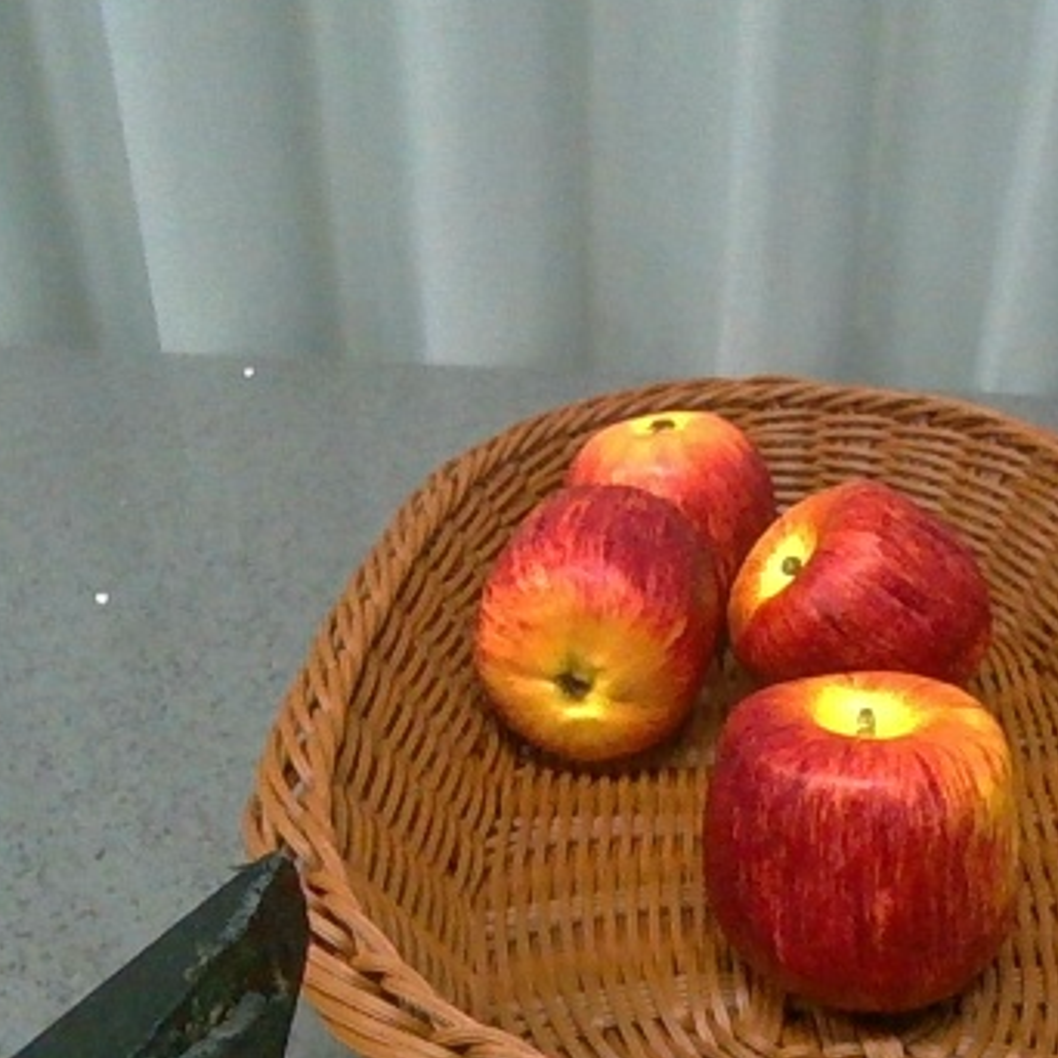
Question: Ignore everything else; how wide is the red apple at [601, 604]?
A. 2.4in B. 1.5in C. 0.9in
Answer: A

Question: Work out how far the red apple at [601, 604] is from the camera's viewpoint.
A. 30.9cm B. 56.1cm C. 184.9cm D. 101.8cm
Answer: A

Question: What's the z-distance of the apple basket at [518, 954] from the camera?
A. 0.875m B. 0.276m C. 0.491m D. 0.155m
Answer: B

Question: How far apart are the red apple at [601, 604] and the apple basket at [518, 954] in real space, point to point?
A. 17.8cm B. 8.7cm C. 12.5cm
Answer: B

